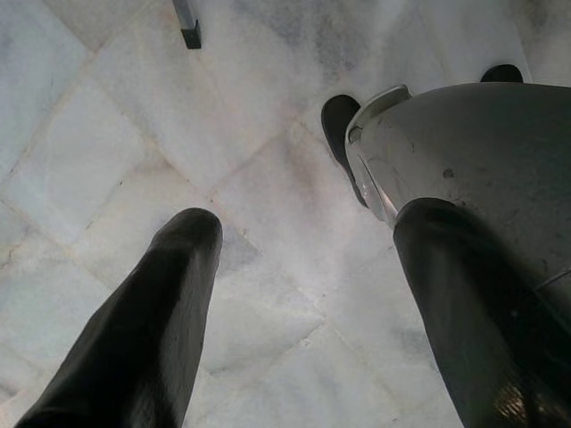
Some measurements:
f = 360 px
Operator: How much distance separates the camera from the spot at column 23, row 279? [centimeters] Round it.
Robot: 65 centimeters
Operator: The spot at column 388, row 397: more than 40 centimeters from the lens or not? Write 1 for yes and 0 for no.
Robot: 1
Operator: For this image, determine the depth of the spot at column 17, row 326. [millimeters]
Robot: 672 millimeters
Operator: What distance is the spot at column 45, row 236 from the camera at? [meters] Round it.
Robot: 0.62 meters
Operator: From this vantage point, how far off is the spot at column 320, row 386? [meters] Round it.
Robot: 0.69 meters
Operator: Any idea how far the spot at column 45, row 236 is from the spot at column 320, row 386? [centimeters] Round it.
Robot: 57 centimeters
